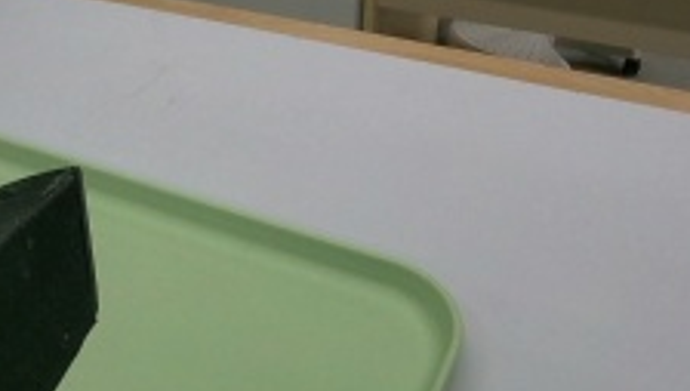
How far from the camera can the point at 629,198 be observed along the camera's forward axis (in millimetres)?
312

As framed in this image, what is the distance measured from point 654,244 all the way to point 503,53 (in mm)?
1569

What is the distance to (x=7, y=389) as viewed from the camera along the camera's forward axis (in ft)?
0.23

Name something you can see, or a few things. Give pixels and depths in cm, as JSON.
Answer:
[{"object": "tray", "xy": [275, 367], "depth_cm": 21.5}]

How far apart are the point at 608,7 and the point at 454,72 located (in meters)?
1.01

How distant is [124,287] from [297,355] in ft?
0.23

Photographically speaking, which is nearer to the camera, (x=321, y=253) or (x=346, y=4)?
(x=321, y=253)

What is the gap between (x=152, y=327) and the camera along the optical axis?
0.746 ft

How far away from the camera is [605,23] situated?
51.78 inches

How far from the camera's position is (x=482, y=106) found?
39.3 centimetres

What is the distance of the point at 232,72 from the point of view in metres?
0.42

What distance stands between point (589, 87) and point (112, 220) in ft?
1.19

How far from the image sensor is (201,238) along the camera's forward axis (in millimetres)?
270

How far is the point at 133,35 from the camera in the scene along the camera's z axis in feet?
1.57

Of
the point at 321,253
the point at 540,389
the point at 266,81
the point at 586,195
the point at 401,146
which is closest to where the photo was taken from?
the point at 540,389

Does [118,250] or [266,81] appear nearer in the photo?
[118,250]

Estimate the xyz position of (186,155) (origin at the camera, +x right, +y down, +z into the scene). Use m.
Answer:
(-0.078, -0.020, 0.330)

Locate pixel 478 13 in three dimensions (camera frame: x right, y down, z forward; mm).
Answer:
(289, -393, 1424)
